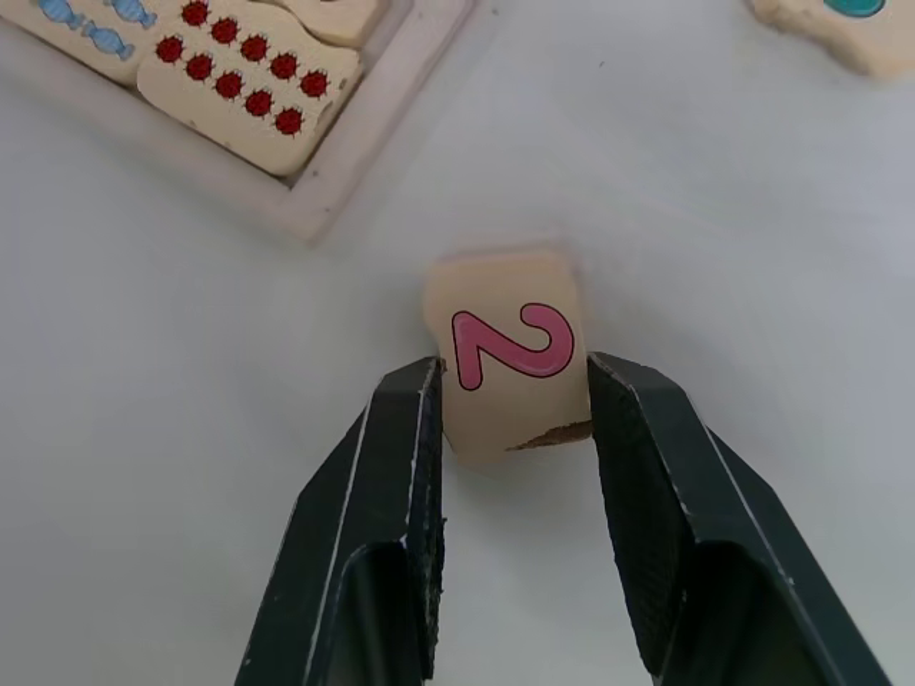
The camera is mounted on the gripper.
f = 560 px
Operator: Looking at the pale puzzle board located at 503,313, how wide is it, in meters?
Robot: The pale puzzle board located at 503,313 measures 0.025 m across.
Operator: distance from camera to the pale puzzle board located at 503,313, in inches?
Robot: The range from the camera to the pale puzzle board located at 503,313 is 4.1 in.
